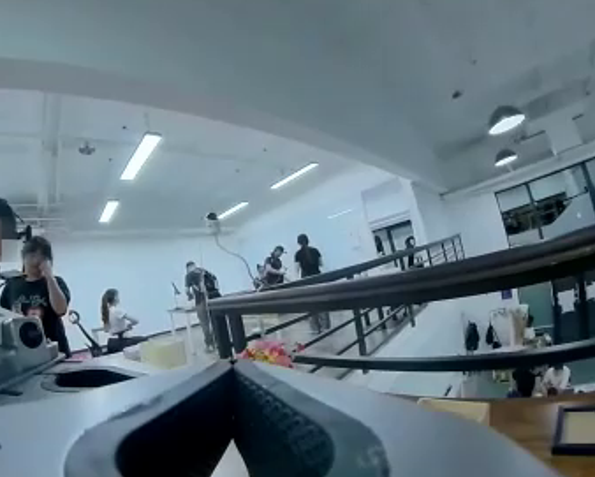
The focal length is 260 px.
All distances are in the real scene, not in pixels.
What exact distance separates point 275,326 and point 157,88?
1.440 metres

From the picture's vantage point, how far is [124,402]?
0.207 feet

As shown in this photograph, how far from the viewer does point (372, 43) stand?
277.9 centimetres

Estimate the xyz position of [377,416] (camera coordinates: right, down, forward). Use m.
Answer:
(0.025, 0.051, 0.071)

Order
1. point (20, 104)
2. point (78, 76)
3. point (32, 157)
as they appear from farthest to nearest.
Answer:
point (32, 157) > point (20, 104) > point (78, 76)

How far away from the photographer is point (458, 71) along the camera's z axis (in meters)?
3.279

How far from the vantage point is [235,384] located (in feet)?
0.322

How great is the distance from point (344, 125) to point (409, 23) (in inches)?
61.00

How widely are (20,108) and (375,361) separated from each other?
3.749 meters

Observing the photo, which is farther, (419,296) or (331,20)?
(331,20)

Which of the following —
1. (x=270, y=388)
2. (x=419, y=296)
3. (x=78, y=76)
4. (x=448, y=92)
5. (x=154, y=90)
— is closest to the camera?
(x=270, y=388)

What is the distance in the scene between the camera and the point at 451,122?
14.509 feet

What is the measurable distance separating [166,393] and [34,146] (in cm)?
424.1

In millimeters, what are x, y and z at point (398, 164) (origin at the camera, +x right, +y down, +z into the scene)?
(1419, -1004, 3641)

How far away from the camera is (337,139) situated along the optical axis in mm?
2457

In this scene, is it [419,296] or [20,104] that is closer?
[419,296]

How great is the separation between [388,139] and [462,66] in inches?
61.78

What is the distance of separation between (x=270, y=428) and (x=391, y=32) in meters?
3.718

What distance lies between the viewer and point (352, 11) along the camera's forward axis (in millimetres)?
2328

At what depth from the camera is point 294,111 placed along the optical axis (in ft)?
6.532

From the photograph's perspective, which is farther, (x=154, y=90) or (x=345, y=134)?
(x=345, y=134)

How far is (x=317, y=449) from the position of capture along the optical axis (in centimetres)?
6.6

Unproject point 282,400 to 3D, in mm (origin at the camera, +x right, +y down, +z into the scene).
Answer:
(-3, 53, 81)
